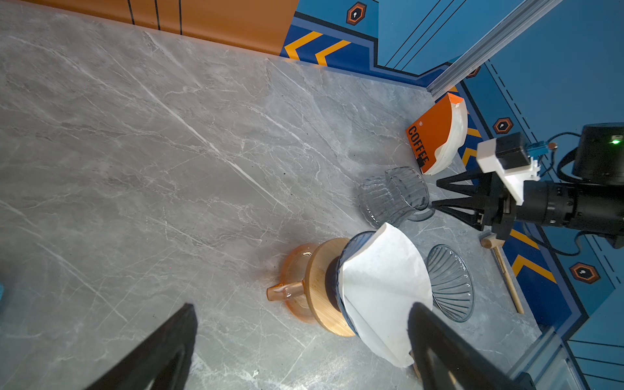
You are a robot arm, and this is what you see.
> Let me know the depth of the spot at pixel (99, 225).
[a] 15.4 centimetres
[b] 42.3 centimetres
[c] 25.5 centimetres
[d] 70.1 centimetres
[c]
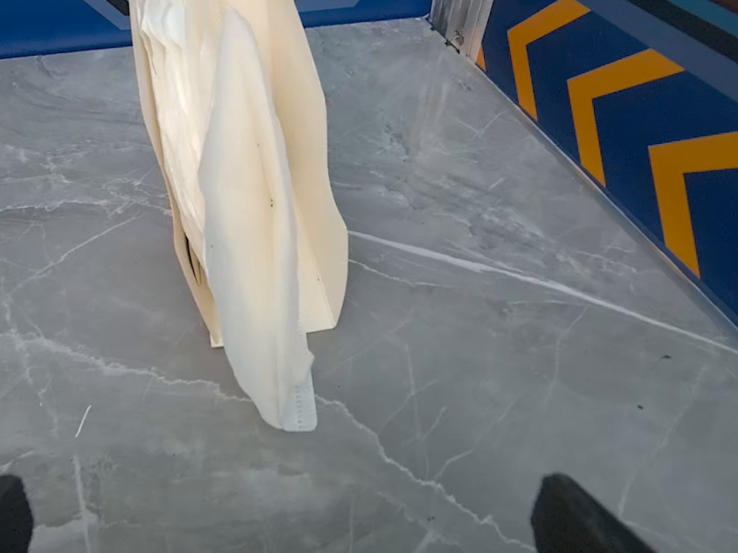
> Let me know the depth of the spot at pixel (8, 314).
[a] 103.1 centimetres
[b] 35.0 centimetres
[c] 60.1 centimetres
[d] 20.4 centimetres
[d]
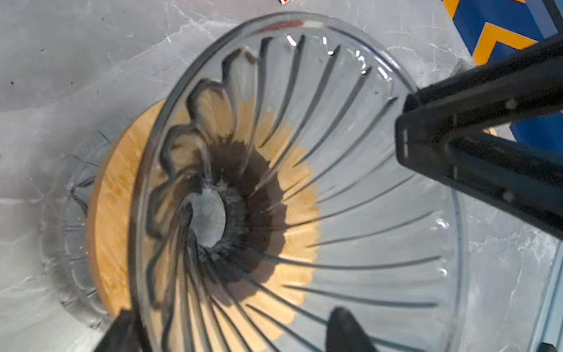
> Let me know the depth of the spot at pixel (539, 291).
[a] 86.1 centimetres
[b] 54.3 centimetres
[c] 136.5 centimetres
[b]
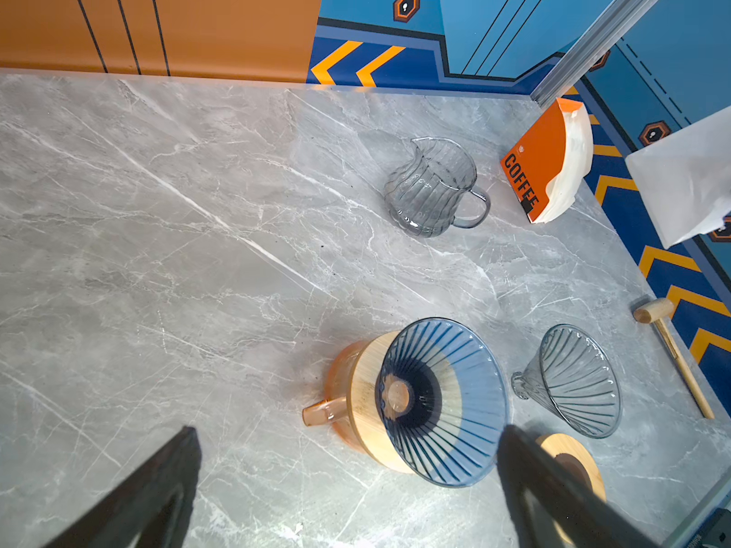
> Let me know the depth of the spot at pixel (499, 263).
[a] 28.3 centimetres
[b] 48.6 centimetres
[b]
